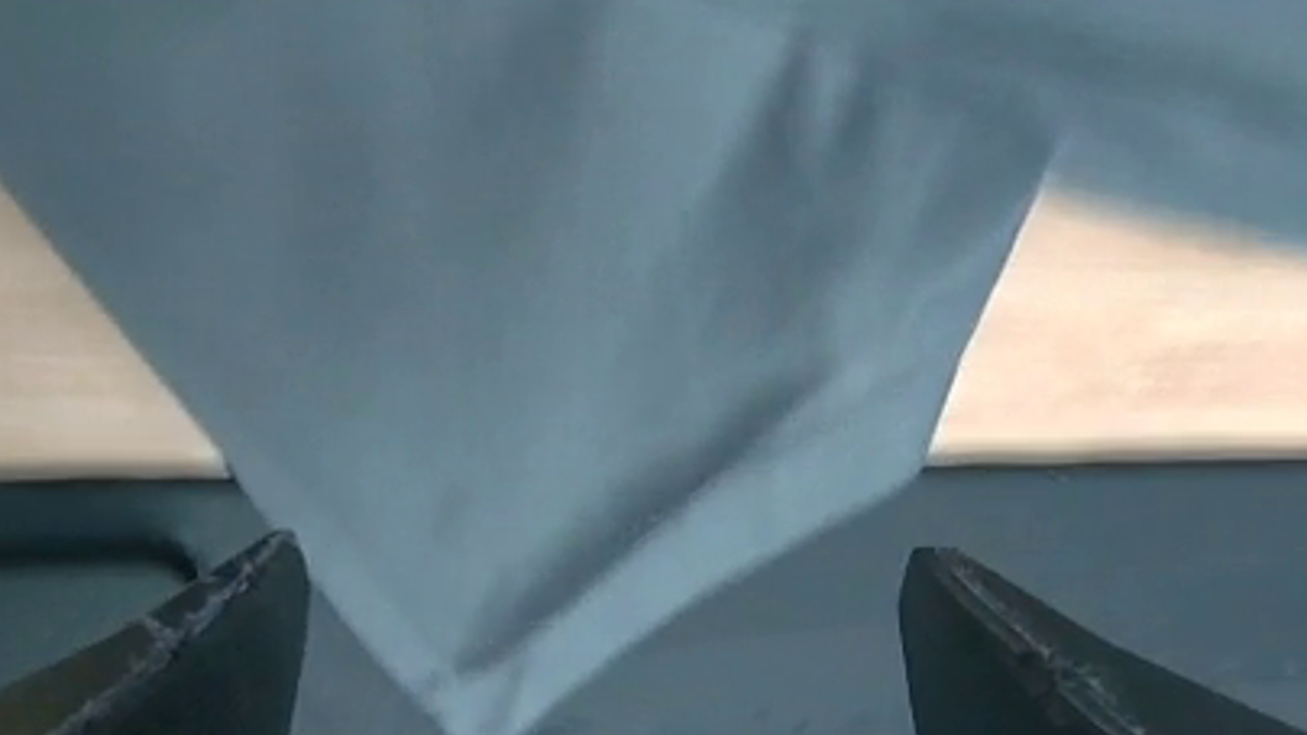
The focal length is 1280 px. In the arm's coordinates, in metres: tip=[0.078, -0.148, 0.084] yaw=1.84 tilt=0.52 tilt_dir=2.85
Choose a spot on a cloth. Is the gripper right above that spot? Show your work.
Cloth: at (541, 63)
Where the gripper would land: (484, 349)
Gap right in the image: about 0.011 m
Gap up in the image: about 0.047 m
Image right, in the arm's axes = (cos(yaw), sin(yaw)) = (cos(1.84), sin(1.84)) = (-0.266, 0.964)
Image up, in the arm's axes = (-sin(yaw), cos(yaw)) = (-0.964, -0.266)
Move = gap right * image right + gap up * image up = 0.011 * (-0.266, 0.964) + 0.047 * (-0.964, -0.266) = (-0.048, -0.002) m
New position = tip + move = (0.078, -0.148) + (-0.048, -0.002) = (0.030, -0.150) m
Distance to move = sqrt((-0.048)^2 + (-0.002)^2) = 0.048 m
Lined up (within 0.02 m)? 0.048 >= 0.02, so no
